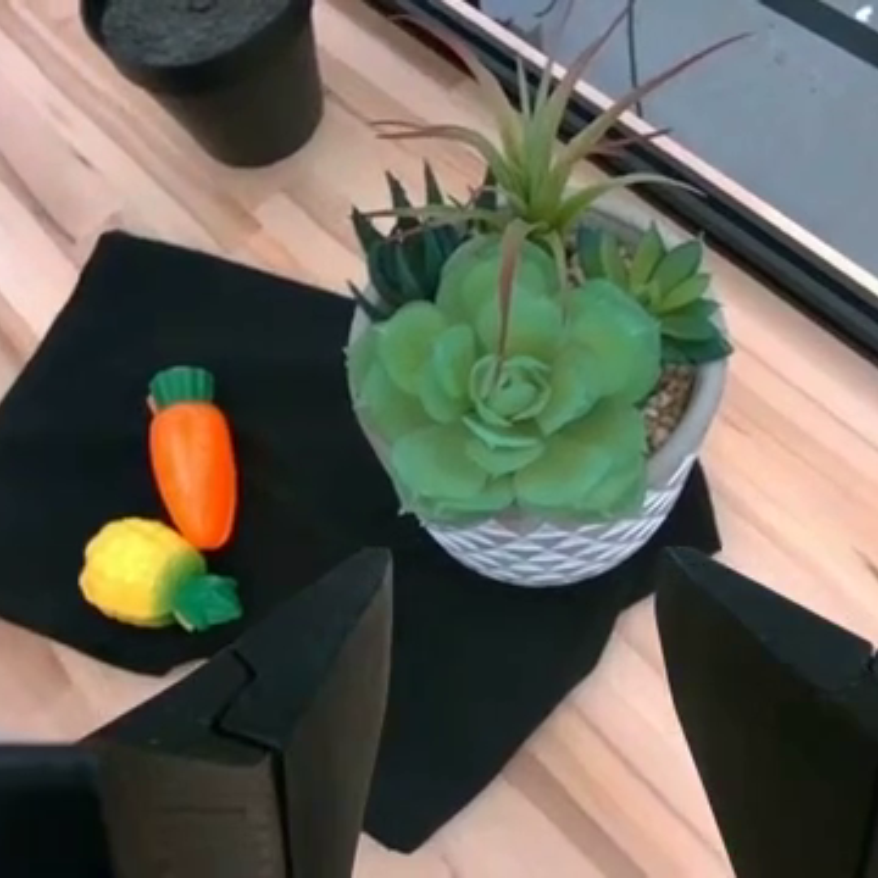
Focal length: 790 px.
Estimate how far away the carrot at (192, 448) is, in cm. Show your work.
Actual span ≈ 9.2 cm
Opposite edges: (189, 366), (196, 544)
Apparent span = √((196 − 189)² + (544 − 366)²) = 178 px
Distance from the camera = focal length × actual span / apparent span = 790 × 9.2 / 178 = 40.8 cm
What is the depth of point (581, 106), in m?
0.468
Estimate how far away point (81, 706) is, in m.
0.380
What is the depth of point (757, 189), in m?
1.463
